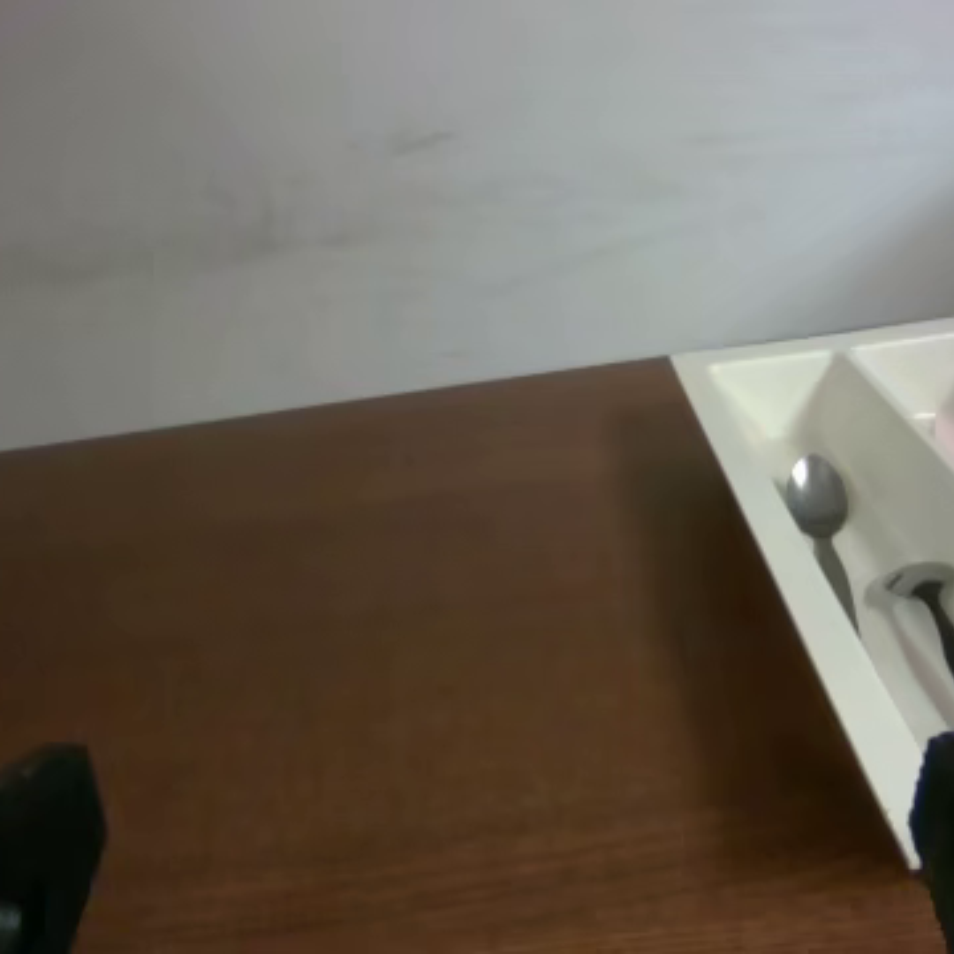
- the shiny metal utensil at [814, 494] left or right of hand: right
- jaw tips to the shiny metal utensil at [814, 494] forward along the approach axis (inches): 12.2
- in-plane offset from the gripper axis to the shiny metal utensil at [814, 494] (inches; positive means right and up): (5.9, -4.8)
